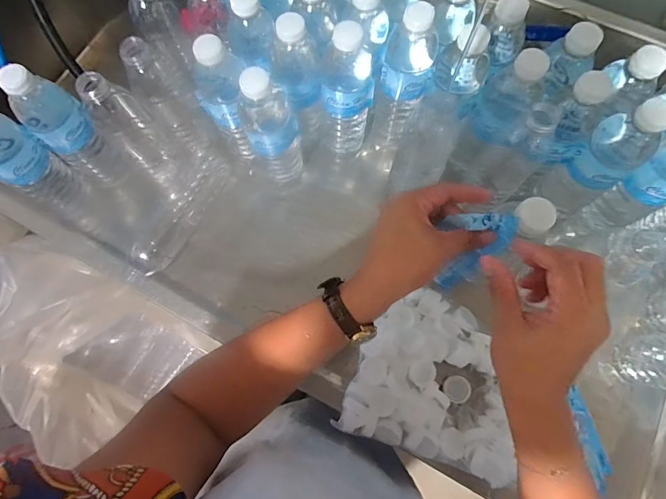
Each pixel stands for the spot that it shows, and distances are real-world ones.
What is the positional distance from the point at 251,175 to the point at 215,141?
0.268 ft

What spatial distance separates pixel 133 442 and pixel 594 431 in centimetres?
51.1

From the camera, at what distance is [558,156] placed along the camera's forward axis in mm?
467

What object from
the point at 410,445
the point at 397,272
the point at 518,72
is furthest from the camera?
the point at 410,445

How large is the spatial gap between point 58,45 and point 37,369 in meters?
0.66

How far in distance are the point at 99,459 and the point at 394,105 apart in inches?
19.73

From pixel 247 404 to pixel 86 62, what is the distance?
1134 millimetres

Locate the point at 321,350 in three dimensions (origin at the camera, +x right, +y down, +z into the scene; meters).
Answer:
(-0.011, 0.089, 0.354)

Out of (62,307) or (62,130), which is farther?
(62,307)

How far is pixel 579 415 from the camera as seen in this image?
0.50 m

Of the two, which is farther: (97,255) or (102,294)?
(102,294)

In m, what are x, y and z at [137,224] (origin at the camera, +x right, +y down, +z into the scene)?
(-0.286, -0.036, 0.573)

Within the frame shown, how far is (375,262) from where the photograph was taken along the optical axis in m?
0.33

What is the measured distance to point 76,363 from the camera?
2.974 ft

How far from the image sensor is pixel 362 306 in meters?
0.32

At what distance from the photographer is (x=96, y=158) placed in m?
0.55

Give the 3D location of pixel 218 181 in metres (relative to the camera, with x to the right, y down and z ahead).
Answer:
(-0.169, -0.100, 0.586)

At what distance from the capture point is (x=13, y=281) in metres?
0.87

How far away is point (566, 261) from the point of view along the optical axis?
0.29m

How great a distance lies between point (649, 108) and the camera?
387 millimetres

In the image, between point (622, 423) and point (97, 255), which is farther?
point (97, 255)

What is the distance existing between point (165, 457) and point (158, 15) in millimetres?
493

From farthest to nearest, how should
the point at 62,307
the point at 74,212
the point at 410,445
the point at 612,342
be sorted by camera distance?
1. the point at 62,307
2. the point at 74,212
3. the point at 612,342
4. the point at 410,445
